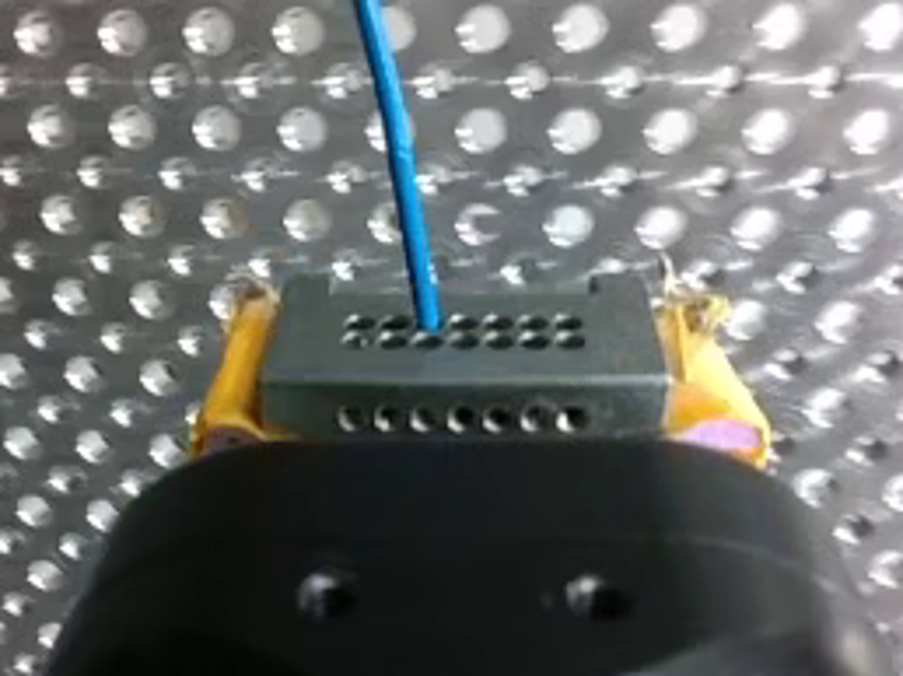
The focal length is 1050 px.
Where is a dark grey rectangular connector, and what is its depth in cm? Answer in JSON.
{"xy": [540, 362], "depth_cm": 11.1}
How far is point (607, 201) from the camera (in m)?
0.230
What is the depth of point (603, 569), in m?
0.074
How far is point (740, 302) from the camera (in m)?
0.233
